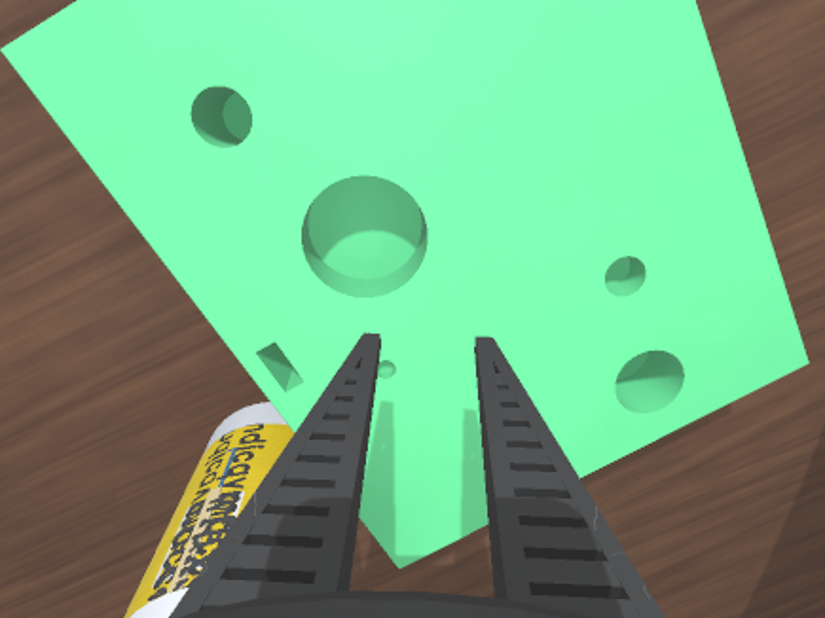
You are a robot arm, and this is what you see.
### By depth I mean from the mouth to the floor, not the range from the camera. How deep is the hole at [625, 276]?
0.010 m.

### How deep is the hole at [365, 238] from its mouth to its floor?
0.018 m.

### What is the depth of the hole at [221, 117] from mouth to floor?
0.031 m.

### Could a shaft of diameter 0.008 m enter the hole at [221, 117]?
Yes.

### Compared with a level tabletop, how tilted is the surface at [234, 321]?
0°.

